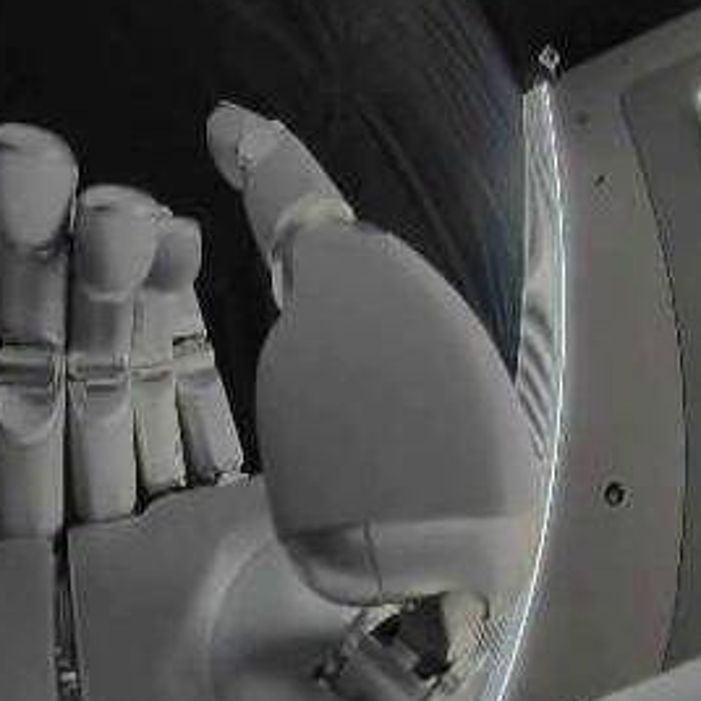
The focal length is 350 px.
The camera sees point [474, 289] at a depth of 4.7 feet.
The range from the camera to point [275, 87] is 2.5 feet.
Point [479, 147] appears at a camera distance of 5.4 feet.
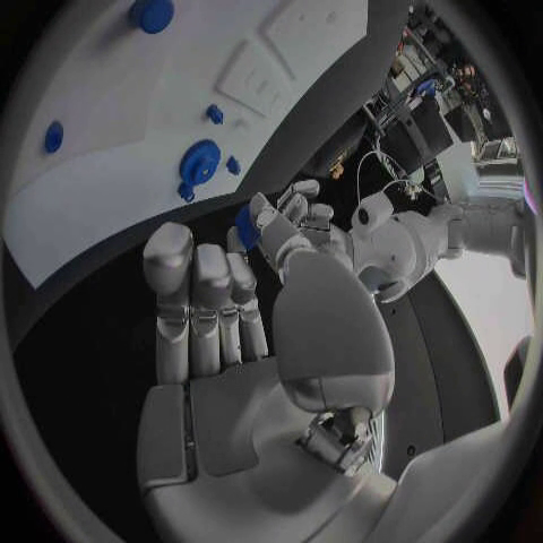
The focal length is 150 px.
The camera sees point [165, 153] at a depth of 0.4 feet.
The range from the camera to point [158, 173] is 0.5 feet.
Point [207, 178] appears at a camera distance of 0.6 feet.
